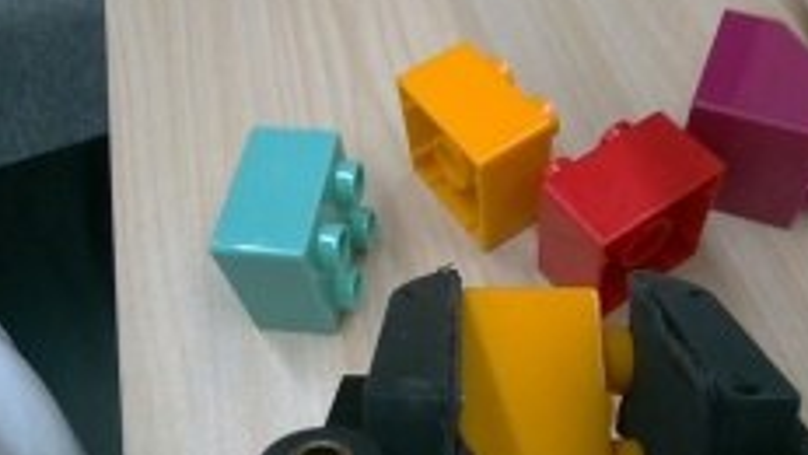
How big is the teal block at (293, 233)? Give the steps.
Real span ≈ 4.2 cm
Opposite edges: (271, 326), (319, 132)
Span in pixels = √((319 − 271)² + (326 − 132)²) = 200 px
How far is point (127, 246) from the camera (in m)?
0.182
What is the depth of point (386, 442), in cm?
7.4
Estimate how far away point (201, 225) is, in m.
0.185
